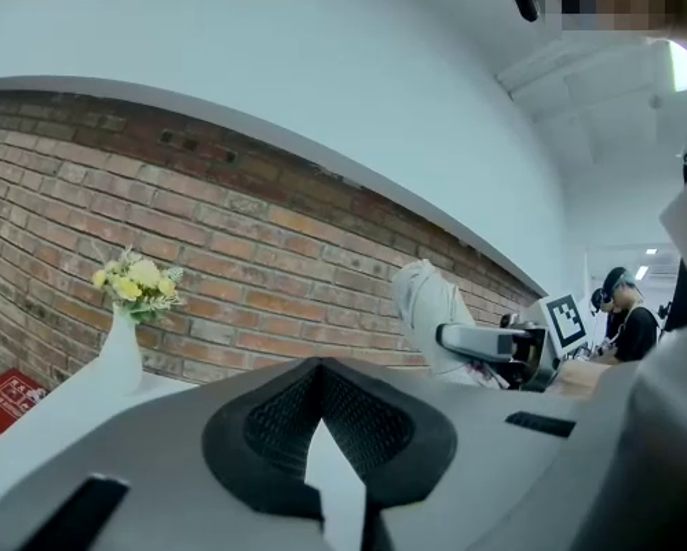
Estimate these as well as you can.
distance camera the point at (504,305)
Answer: The point at (504,305) lies at roughly 45.6 in from the camera.
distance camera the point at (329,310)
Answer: The point at (329,310) lies at roughly 24.1 in from the camera.
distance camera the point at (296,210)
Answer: The point at (296,210) lies at roughly 21.4 in from the camera.
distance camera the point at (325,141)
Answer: The point at (325,141) lies at roughly 16.8 in from the camera.
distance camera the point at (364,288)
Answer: The point at (364,288) lies at roughly 26.0 in from the camera.
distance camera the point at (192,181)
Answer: The point at (192,181) lies at roughly 16.1 in from the camera.
